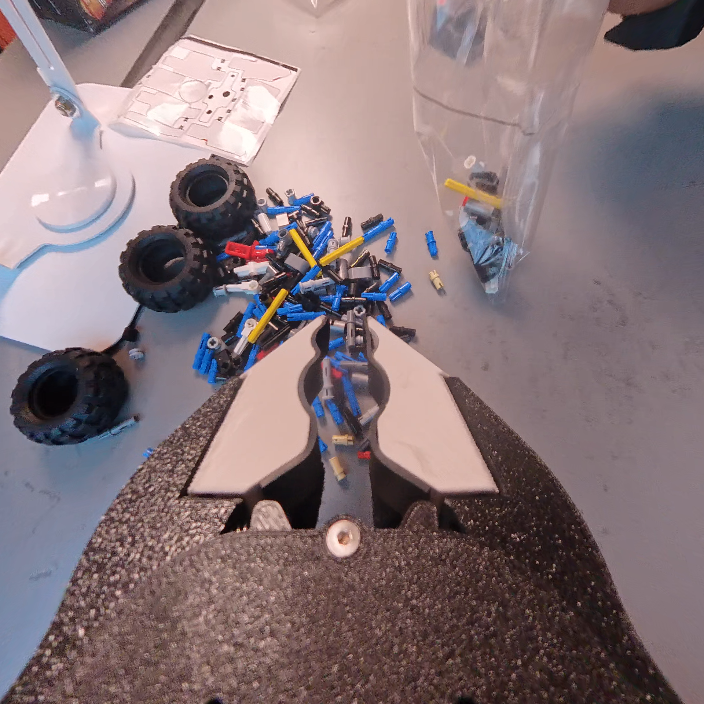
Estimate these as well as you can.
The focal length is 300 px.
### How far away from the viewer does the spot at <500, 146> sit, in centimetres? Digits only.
12.8

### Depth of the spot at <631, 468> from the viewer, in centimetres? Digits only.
15.4

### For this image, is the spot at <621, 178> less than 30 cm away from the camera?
yes

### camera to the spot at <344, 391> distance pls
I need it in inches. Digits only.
6.9

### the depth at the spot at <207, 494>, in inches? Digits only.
2.5

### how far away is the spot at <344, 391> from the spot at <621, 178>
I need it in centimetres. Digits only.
23.4

